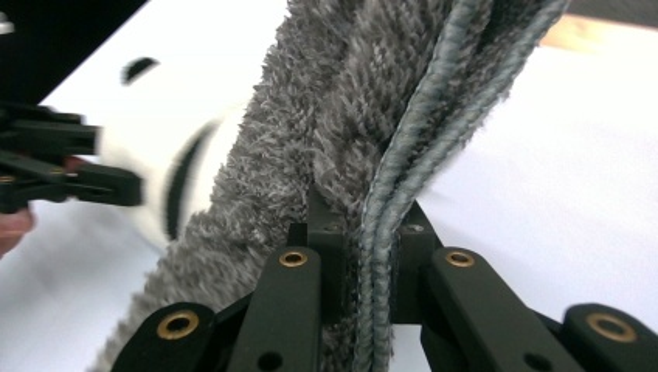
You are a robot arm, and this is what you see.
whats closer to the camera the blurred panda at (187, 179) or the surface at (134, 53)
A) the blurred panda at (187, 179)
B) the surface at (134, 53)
A) the blurred panda at (187, 179)
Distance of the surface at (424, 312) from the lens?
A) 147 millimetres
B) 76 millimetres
B) 76 millimetres
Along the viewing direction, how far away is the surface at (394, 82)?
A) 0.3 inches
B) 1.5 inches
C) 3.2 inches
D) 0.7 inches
C) 3.2 inches
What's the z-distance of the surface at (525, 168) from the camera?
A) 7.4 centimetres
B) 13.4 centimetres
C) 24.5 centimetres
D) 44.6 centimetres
C) 24.5 centimetres
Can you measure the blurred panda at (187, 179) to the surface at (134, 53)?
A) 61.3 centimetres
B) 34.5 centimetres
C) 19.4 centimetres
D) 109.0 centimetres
B) 34.5 centimetres
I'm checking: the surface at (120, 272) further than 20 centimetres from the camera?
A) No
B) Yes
B) Yes
